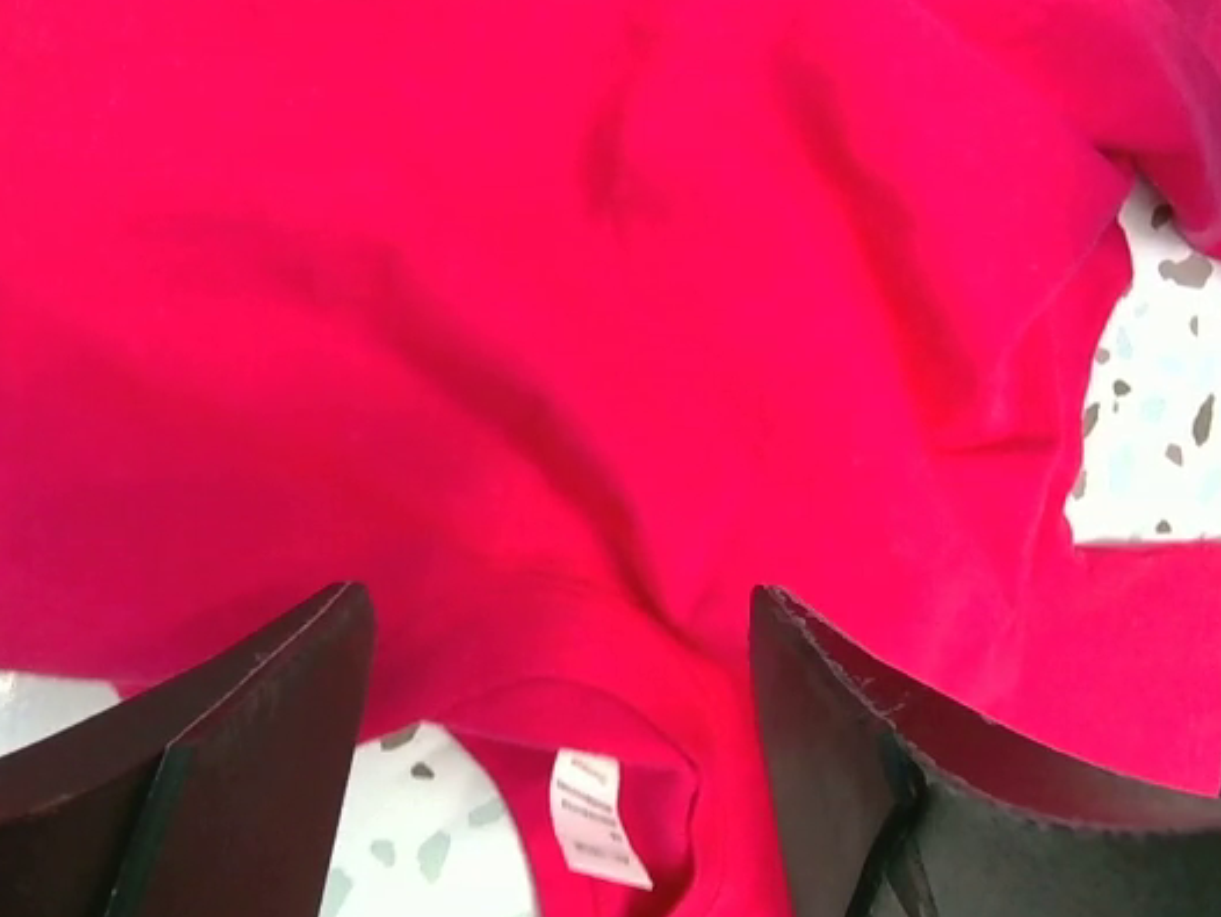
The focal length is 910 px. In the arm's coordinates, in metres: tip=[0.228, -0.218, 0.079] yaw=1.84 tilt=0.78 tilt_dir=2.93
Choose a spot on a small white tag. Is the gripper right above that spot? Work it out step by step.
Small white tag: at (583, 781)
Spot straight below the gripper: (444, 515)
Error right in the image ~ 0.027 m
Error up in the image ~ -0.063 m
Image right, in the arm's axes = (cos(yaw), sin(yaw)) = (cos(1.84), sin(1.84)) = (-0.266, 0.964)
Image up, in the arm's axes = (-sin(yaw), cos(yaw)) = (-0.964, -0.266)
Move = error right * image right + error up * image up = 0.027 * (-0.266, 0.964) + (-0.063) * (-0.964, -0.266) = (0.054, 0.043) m
Target = tip + move = (0.228, -0.218) + (0.054, 0.043) = (0.282, -0.175) m
Distance to move = sqrt(0.054**2 + 0.043**2) = 0.069 m
Lined up (within 0.02 m)? 0.069 >= 0.02, so no
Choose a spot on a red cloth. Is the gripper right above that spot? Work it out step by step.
Red cloth: at (569, 265)
Spot straight below the gripper: (444, 515)
Error right in the image ~ 0.030 m
Error up in the image ~ 0.057 m
Image right, in the arm's axes = (cos(yaw), sin(yaw)) = (cos(1.84), sin(1.84)) = (-0.266, 0.964)
Image up, in the arm's axes = (-sin(yaw), cos(yaw)) = (-0.964, -0.266)
Move = error right * image right + error up * image up = 0.030 * (-0.266, 0.964) + 0.057 * (-0.964, -0.266) = (-0.063, 0.014) m
Target = tip + move = (0.228, -0.218) + (-0.063, 0.014) = (0.165, -0.204) m
Distance to move = sqrt((-0.063)**2 + 0.014**2) = 0.065 m
Lined up (within 0.02 m)? 0.065 >= 0.02, so no
